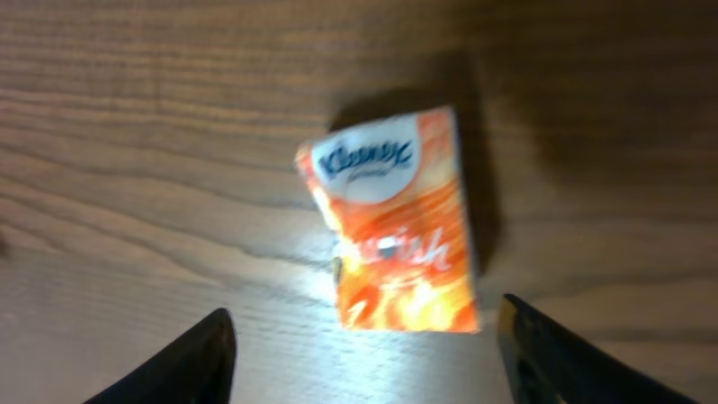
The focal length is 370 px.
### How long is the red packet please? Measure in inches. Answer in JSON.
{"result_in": 2.8}

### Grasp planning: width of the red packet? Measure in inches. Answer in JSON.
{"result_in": 1.7}

